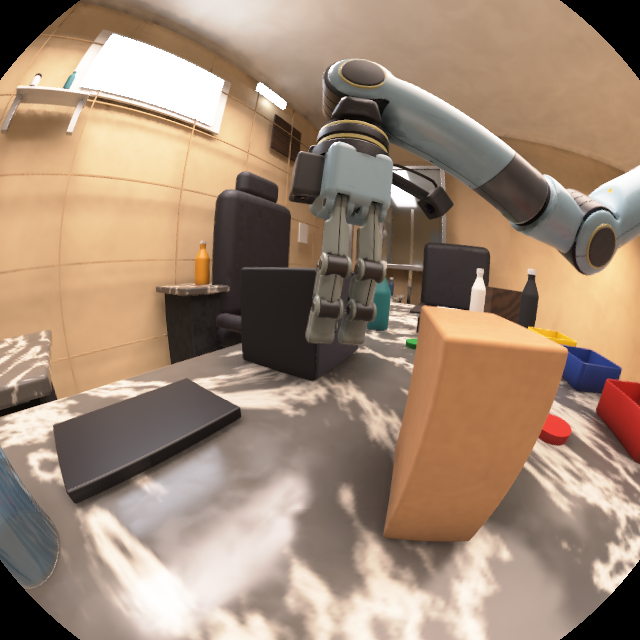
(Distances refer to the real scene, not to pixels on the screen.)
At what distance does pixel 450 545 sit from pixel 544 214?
0.289 metres

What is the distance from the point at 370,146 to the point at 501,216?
2.885m

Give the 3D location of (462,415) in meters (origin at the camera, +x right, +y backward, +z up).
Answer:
(0.047, -0.065, -0.031)

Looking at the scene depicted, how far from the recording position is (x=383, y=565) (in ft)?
0.224

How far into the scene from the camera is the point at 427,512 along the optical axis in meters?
0.075

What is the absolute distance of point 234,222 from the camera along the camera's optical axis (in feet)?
4.261

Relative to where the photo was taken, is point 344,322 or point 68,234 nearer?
point 344,322

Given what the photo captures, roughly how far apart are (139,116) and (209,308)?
1.451 meters

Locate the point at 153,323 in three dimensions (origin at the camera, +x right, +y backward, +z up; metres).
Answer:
(-1.116, -1.352, -0.023)

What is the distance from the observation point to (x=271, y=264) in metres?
1.655

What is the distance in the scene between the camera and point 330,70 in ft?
0.424

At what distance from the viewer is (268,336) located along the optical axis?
0.971 ft

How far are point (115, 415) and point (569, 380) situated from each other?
22.13 inches

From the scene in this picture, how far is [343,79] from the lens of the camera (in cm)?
12.8

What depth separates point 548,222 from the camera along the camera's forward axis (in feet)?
0.502

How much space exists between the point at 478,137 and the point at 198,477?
34.2cm

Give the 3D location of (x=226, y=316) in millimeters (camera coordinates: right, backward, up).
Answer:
(-497, -1217, 19)

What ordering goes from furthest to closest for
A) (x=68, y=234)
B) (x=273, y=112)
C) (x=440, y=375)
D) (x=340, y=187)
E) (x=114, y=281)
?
(x=273, y=112), (x=114, y=281), (x=68, y=234), (x=340, y=187), (x=440, y=375)

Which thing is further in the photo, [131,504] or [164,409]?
[164,409]

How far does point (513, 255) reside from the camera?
7.077ft

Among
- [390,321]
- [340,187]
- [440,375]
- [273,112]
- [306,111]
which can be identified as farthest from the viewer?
[306,111]

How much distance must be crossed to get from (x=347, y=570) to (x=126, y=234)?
1.688 metres

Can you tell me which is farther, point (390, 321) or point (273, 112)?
point (273, 112)
